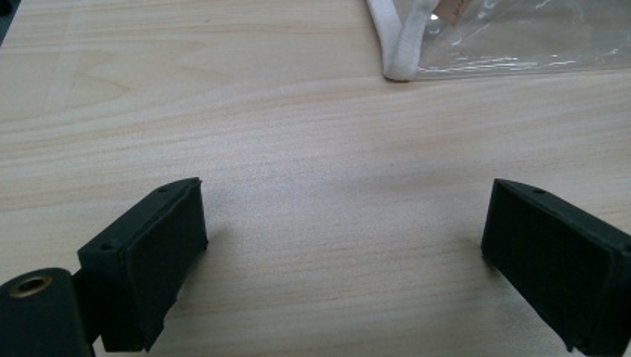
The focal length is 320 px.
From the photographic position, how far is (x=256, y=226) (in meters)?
0.11

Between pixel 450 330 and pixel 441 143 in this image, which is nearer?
pixel 450 330

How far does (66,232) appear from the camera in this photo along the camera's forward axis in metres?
0.11

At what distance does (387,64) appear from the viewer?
0.14 metres

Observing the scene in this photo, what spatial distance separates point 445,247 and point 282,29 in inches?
4.58

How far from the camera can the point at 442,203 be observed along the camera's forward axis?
0.11 metres

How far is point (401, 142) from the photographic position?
121 millimetres

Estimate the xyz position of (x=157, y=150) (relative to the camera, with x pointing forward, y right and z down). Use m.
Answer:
(0.119, -0.059, -0.010)

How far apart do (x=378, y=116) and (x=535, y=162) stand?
2.32 inches

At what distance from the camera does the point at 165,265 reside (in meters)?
0.07

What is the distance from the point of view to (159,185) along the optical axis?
11.3 cm

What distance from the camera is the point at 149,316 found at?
0.07 metres

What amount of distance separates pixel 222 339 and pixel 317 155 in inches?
2.61

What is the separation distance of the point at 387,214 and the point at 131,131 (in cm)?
10.0

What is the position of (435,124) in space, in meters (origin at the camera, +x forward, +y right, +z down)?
(0.124, 0.046, -0.021)

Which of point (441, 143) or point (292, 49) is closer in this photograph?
point (441, 143)

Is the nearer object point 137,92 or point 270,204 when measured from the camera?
point 270,204
